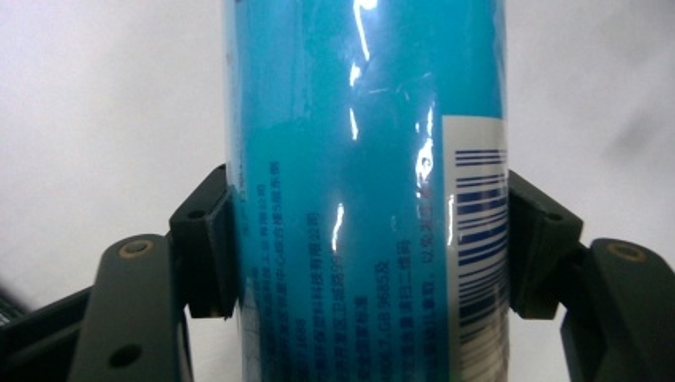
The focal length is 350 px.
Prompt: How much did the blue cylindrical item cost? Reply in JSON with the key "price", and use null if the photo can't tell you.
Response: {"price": null}

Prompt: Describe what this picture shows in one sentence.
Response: A blue cylindrical package with printed text and a barcode sits between two dark gripper fingers against a pale background.

Prompt: Let me know the depth of the can at pixel (x=358, y=198). Tell me briefly.
Response: The can at pixel (x=358, y=198) sits 64 mm from the camera.

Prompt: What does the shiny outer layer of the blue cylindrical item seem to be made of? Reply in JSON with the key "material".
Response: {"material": "plastic"}

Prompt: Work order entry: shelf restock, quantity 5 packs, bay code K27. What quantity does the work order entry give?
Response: 5 packs

